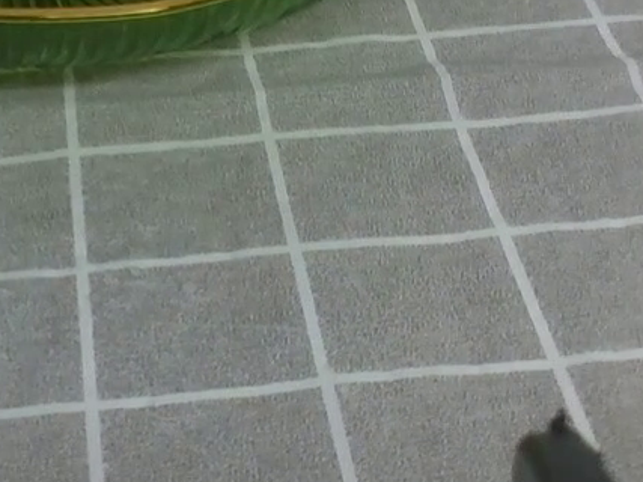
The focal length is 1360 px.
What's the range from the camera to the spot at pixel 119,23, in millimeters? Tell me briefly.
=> 319 mm, roughly.
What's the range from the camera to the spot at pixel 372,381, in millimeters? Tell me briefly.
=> 286 mm, roughly.
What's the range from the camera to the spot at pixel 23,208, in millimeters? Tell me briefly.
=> 319 mm, roughly.
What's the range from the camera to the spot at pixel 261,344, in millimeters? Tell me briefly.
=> 292 mm, roughly.
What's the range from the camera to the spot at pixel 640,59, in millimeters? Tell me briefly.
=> 370 mm, roughly.
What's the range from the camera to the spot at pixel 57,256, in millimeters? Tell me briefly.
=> 309 mm, roughly.
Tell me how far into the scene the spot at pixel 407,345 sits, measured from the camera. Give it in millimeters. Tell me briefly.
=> It's 294 mm away.
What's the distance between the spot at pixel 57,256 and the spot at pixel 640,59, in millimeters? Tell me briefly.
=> They're about 165 mm apart.
